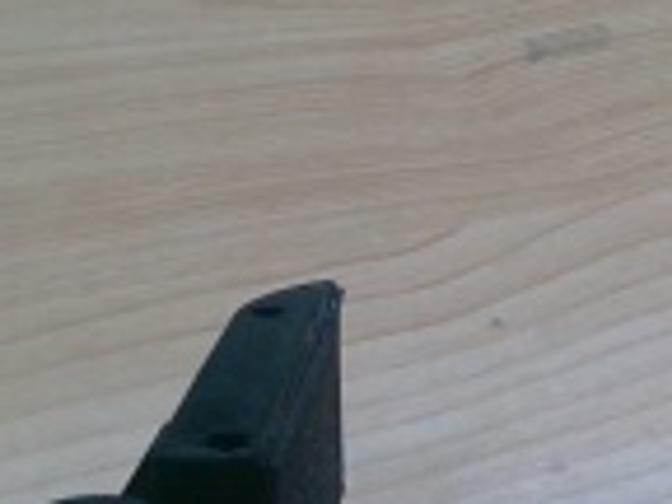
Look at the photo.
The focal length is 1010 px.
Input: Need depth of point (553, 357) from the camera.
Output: About 6.7 in.
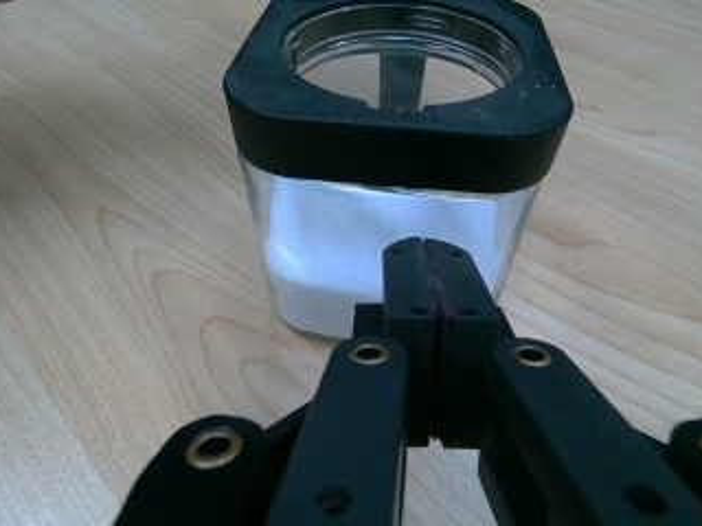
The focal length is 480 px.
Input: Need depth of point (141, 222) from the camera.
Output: About 7.5 in.
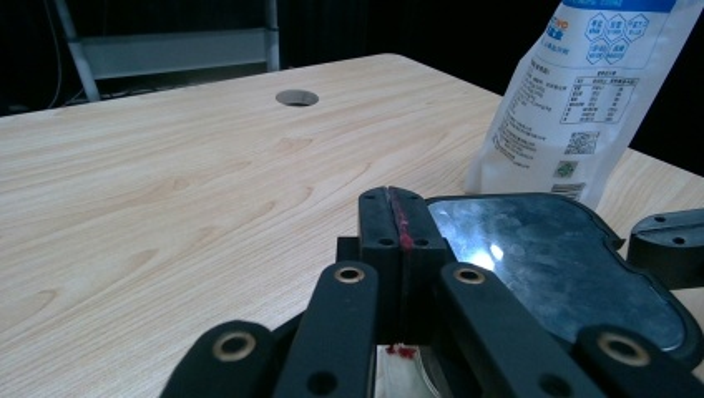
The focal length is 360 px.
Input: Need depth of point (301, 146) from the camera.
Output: About 13.0 in.
